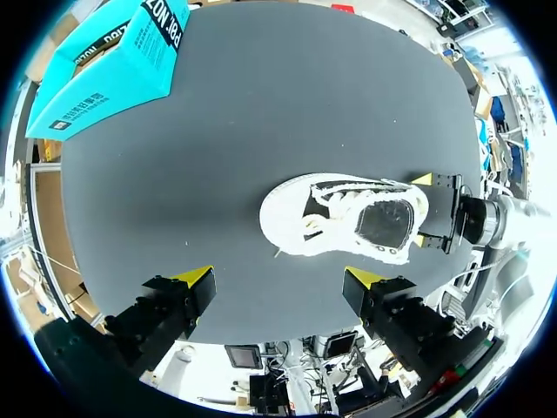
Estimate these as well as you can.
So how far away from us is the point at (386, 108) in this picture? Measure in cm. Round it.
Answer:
Approximately 25 centimeters.
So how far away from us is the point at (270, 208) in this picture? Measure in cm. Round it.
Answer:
Approximately 22 centimeters.
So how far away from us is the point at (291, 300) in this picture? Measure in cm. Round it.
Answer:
Approximately 28 centimeters.
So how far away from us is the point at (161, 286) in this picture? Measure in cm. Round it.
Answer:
Approximately 6 centimeters.
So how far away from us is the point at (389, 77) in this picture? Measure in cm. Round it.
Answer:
Approximately 24 centimeters.
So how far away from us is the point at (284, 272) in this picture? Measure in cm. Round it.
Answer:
Approximately 27 centimeters.
